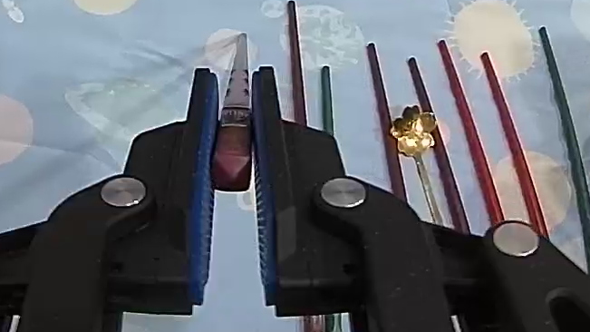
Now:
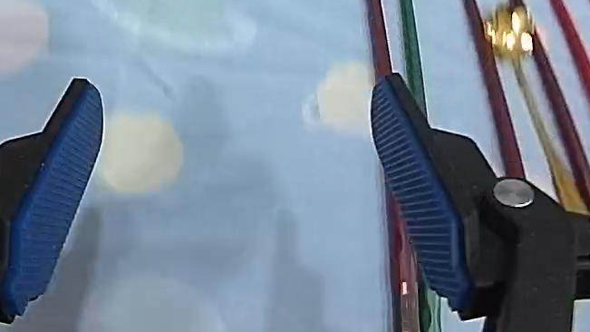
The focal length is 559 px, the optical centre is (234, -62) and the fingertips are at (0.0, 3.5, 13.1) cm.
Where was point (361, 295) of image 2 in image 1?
out of view
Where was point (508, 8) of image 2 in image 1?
[414, 110]
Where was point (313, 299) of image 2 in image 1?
out of view
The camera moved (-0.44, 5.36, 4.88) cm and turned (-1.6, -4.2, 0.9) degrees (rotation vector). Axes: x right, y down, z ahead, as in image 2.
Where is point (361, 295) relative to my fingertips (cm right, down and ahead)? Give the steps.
Match in image 1: out of view, so can't triangulate
Estimated depth ≈ 15.9 cm
Right of the camera ≈ 4.3 cm
Down from the camera ≈ 12.2 cm
From the fingertips = (right, down, depth) − fingertips = (4.3, 12.2, 15.9) − (0.0, 3.5, 13.1) = (4.3, 8.7, 2.8) cm
Between the fingers? no
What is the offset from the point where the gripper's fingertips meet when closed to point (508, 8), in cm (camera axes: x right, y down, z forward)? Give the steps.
Match in image 1: (414, 110)
Lens distortion: too large to triangulate
Estimated depth ≈ 23.3 cm
Right of the camera ≈ 12.6 cm
Down from the camera ≈ 3.2 cm
From the fingertips = (right, down, depth) − fingertips = (12.6, 3.2, 23.3) − (0.0, 3.5, 13.1) = (12.6, -0.3, 10.2) cm
Between the fingers? no
